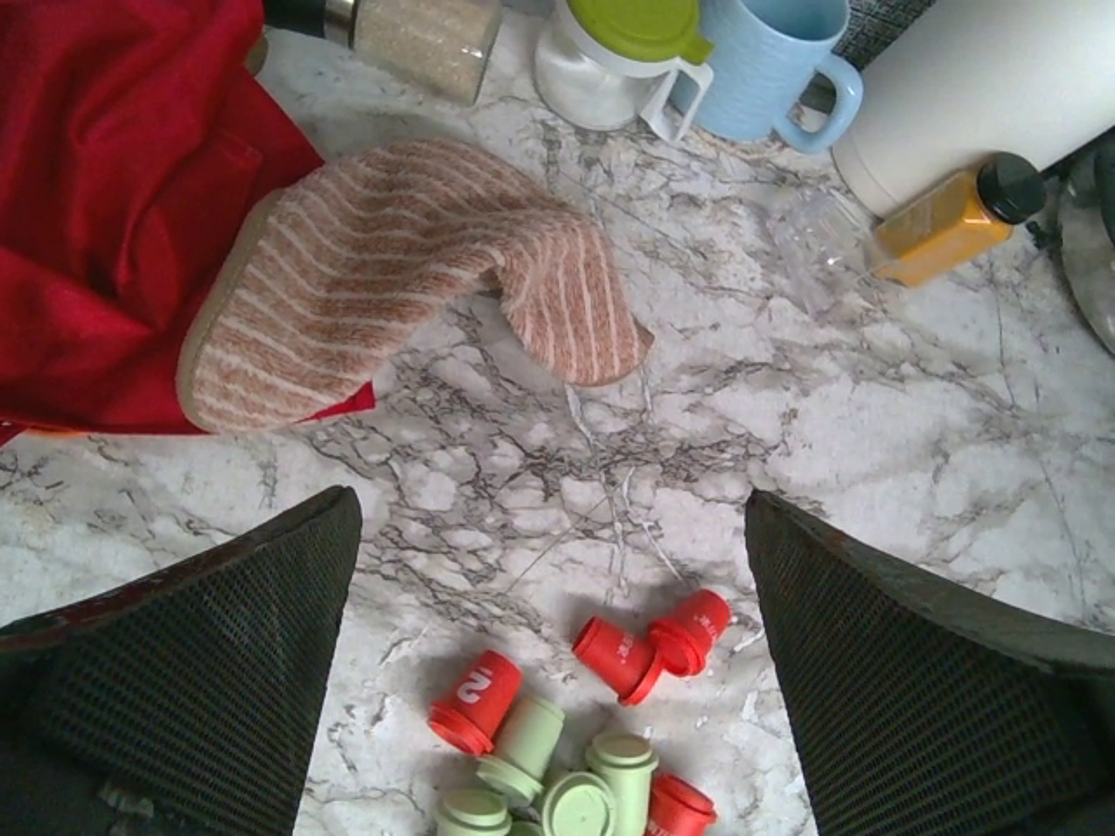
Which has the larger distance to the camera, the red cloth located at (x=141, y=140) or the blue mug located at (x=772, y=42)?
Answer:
Seen from the camera, of the red cloth located at (x=141, y=140) and the blue mug located at (x=772, y=42) the further one is the blue mug.
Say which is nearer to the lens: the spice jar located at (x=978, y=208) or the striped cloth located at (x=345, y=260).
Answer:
The nearer to the camera, of the spice jar located at (x=978, y=208) and the striped cloth located at (x=345, y=260), is the striped cloth.
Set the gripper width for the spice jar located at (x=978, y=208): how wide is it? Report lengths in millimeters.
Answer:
The width across the spice jar located at (x=978, y=208) works out to 51 mm.
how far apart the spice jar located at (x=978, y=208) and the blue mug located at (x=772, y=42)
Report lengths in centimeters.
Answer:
The straight-line distance between the spice jar located at (x=978, y=208) and the blue mug located at (x=772, y=42) is 16.7 cm.
